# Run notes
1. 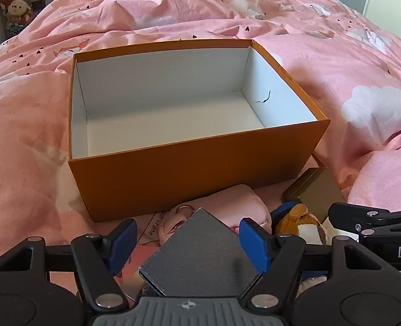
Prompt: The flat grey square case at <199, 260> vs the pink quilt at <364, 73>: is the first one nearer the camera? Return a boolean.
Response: true

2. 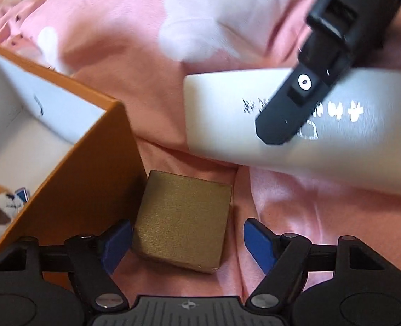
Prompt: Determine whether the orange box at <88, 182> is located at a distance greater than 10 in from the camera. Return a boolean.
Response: false

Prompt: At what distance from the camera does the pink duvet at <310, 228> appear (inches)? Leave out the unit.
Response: 6.0

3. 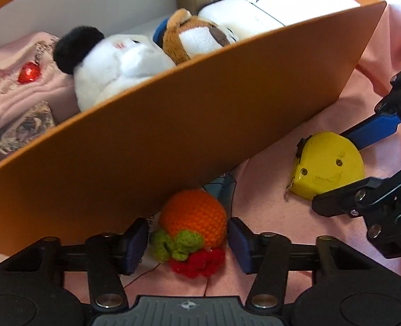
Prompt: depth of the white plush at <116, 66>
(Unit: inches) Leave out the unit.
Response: 5.7

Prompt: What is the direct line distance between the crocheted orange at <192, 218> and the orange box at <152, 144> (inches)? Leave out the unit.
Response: 2.2

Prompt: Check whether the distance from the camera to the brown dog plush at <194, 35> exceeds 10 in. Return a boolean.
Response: false

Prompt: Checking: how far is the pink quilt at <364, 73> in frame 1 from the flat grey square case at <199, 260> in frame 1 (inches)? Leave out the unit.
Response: 16.2

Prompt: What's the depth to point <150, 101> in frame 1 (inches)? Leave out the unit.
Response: 17.6

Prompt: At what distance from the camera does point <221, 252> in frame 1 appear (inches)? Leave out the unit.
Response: 7.4

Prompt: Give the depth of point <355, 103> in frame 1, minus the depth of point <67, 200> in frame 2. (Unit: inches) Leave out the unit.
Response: 8.9

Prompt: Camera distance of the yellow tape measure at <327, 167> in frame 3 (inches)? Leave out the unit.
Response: 6.4

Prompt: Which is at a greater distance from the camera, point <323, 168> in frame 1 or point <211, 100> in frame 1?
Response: point <211, 100> in frame 1

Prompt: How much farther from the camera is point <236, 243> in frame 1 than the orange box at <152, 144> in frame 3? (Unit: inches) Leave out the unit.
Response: 3.2

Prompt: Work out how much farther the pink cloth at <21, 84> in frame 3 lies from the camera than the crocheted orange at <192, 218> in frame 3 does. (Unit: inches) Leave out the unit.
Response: 1.0

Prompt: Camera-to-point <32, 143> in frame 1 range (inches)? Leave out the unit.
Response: 10.8

